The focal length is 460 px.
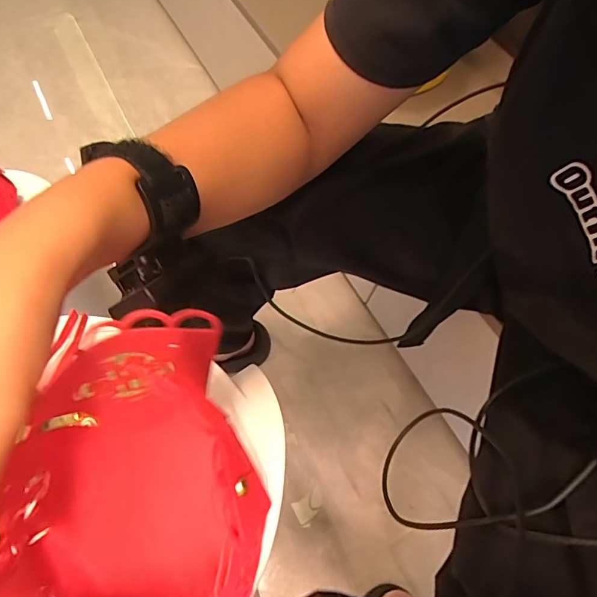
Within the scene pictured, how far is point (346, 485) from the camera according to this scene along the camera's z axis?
74.7 centimetres

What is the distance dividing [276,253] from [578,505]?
0.287 m

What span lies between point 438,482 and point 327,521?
0.184m

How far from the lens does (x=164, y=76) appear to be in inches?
41.91

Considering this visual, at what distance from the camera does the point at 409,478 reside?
29.88 inches

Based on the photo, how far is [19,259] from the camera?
0.158m

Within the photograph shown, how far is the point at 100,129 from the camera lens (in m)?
0.987

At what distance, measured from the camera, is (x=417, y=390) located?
0.843 metres

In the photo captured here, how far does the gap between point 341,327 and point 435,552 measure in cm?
37.3

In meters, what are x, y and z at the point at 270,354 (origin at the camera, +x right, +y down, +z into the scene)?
(-0.053, 0.098, 0.815)

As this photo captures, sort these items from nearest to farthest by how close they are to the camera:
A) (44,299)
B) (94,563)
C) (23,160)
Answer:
(44,299), (94,563), (23,160)

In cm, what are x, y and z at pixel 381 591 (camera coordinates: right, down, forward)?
(11.2, 41.3, 67.8)

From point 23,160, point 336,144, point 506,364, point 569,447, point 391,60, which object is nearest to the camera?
point 391,60

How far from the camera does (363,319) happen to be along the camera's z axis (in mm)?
868

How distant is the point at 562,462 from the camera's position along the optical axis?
36.8 cm

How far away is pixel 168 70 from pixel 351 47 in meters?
0.977

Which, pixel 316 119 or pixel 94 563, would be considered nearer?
pixel 94 563

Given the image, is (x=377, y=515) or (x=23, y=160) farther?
(x=23, y=160)

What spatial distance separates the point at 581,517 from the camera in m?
0.335

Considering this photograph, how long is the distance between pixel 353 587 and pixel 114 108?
104.7 centimetres

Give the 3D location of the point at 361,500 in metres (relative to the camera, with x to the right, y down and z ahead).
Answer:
(0.092, 0.313, 0.736)

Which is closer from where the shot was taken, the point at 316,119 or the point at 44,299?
the point at 44,299

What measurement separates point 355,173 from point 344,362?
0.496 meters
